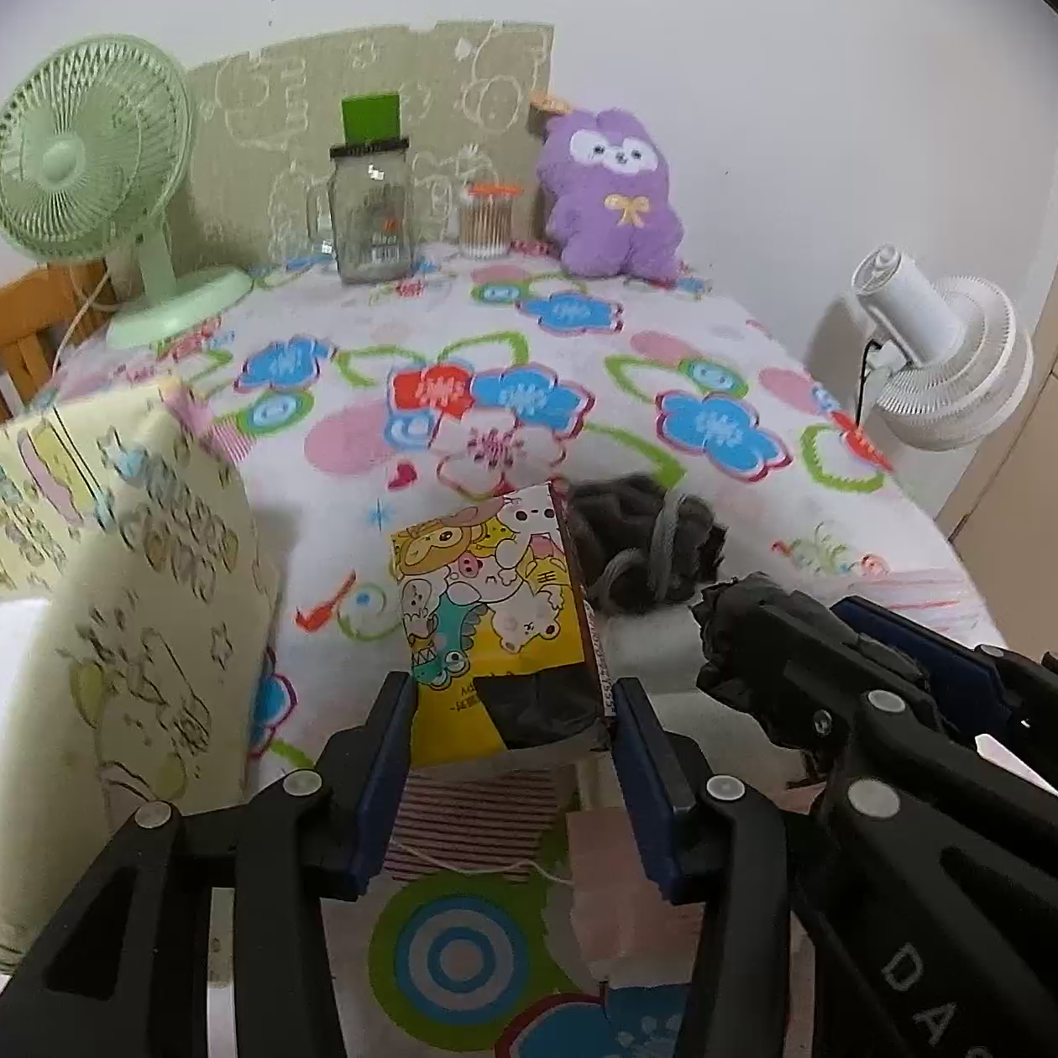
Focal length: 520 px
Width of the cartoon-printed packet @ (505, 654) please. Round it. Use a full sentence.
The physical width of the cartoon-printed packet @ (505, 654) comes out to 0.04m.

